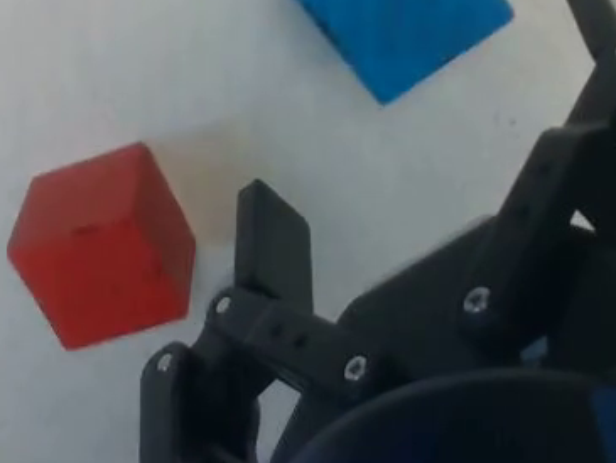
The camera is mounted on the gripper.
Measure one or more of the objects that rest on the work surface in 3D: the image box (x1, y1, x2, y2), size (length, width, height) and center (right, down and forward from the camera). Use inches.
1. red wooden cube: [8, 144, 196, 350]; [2.0, 1.9, 2.0]; [-2.9, 0.1, 14.8] in

